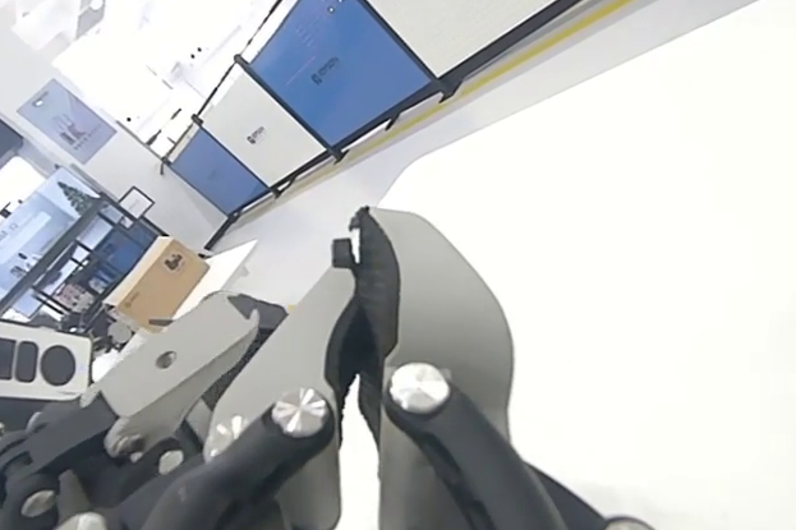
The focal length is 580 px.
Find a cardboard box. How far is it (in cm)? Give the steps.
Location: (160, 284)
Edges: (131, 320), (185, 247)
Apparent span = sqrt((185 - 131)^2 + (320 - 247)^2) = 91 px
Physical span ≈ 25.3 cm
Depth = focal length * physical span / apparent span = 580 * 25.3 / 91 = 161.3 cm
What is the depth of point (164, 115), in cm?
517.9
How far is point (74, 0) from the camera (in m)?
5.179
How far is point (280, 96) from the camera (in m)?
3.531
